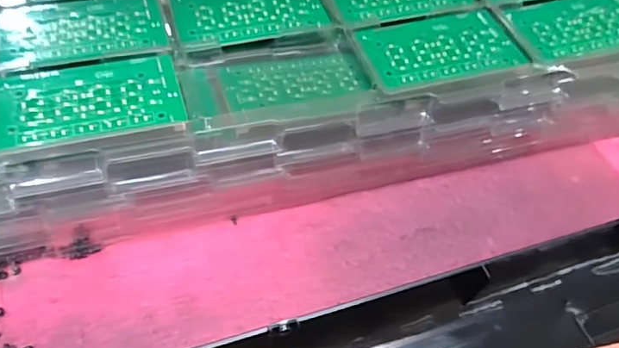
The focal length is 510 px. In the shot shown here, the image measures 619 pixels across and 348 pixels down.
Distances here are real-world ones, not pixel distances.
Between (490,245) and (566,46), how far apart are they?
6.05 inches

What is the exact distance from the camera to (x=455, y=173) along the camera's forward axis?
1.277ft

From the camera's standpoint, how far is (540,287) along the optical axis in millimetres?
334

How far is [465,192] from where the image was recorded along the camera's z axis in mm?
381

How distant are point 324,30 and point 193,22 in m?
0.092

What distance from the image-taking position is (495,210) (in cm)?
37.4

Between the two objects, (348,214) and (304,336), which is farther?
(348,214)

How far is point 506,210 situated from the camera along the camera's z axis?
1.229 feet

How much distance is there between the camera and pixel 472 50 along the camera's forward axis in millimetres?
367

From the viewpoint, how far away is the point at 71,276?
29.6 centimetres

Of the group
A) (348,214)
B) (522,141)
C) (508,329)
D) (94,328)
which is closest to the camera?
(94,328)

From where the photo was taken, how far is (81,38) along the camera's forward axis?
1.059 ft

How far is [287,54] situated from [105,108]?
135 millimetres

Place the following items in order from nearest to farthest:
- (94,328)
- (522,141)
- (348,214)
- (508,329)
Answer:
(94,328), (508,329), (348,214), (522,141)

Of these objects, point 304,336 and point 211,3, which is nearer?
point 304,336

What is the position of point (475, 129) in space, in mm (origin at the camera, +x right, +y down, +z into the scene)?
(112, -30, 364)

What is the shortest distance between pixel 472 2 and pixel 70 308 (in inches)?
13.93

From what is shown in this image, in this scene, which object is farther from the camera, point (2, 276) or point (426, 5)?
point (426, 5)

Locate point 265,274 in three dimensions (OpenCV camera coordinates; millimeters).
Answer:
(-28, 64, 319)

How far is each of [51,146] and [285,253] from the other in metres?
0.155

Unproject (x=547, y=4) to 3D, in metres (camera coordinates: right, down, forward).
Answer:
(0.178, -0.127, 0.409)

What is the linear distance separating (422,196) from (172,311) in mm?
191

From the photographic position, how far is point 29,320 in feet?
0.905
